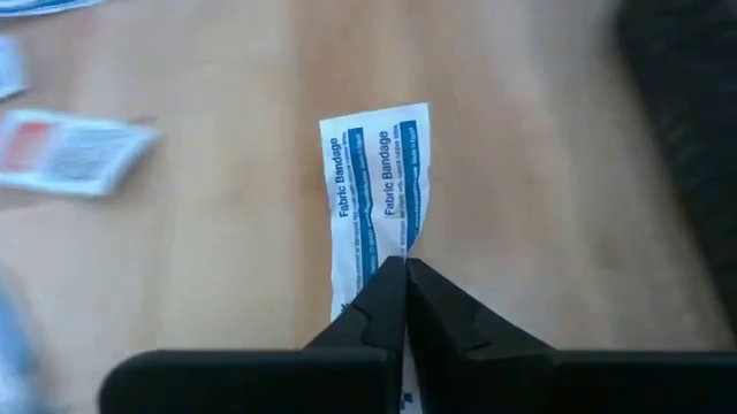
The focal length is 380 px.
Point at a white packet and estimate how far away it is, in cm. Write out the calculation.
Pixel: (374, 142)
Edge pixels: (331, 214), (426, 208)
Size in the image = sqrt((426 - 331)**2 + (214 - 208)**2) = 95 px
Real size ~ 2.9 cm
Depth = focal length * real size / size in the image = 380 * 2.9 / 95 = 11.6 cm
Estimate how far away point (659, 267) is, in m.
0.10
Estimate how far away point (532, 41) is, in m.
0.14
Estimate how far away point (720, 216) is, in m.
0.10
